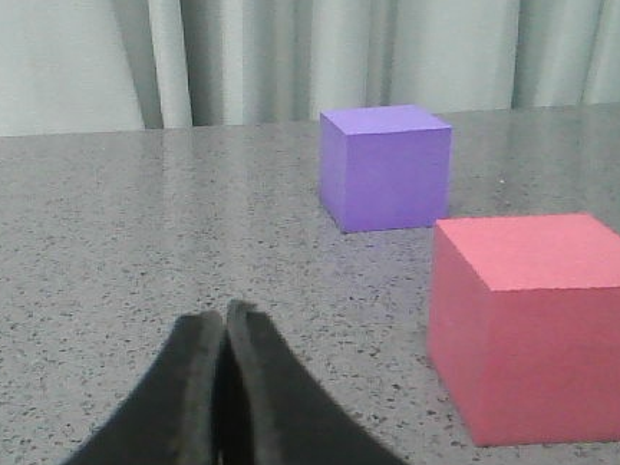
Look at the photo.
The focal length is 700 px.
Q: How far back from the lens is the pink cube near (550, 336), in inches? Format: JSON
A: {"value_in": 8.8}
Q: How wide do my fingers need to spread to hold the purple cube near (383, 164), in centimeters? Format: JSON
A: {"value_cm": 7.8}
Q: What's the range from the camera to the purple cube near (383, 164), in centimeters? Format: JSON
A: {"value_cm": 39.8}
